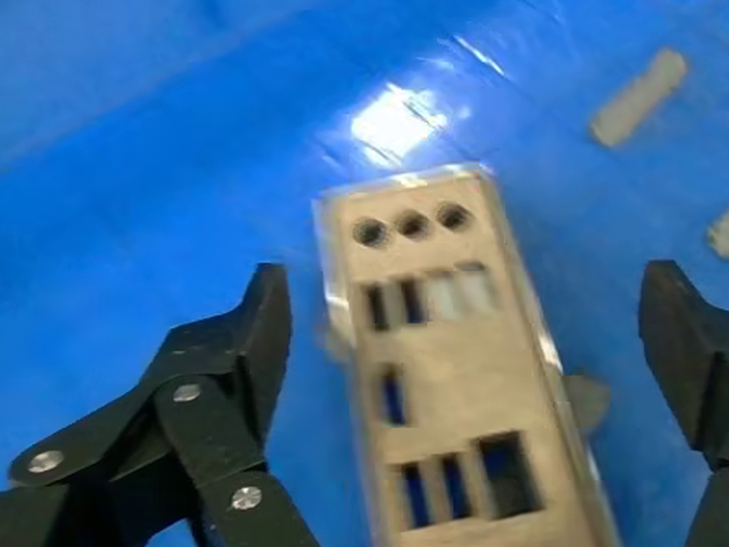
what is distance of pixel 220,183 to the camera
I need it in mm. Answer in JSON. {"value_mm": 243}
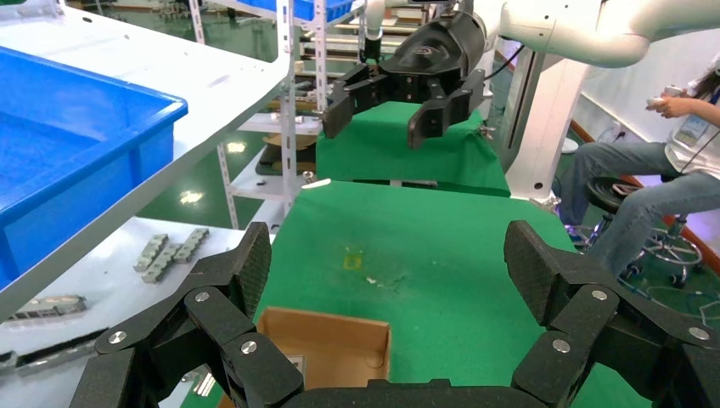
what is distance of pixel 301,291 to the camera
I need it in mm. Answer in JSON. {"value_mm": 611}
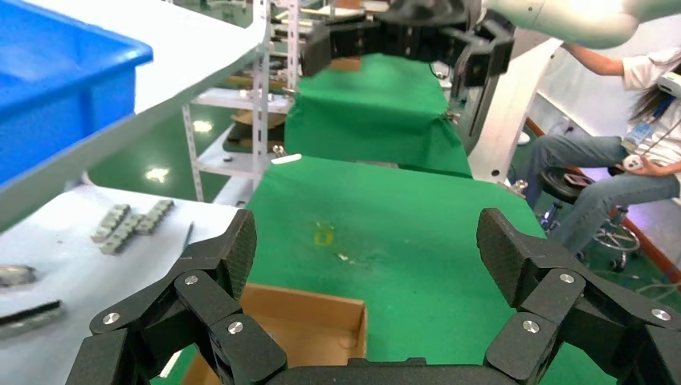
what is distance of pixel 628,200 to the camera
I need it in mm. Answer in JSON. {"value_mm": 1505}
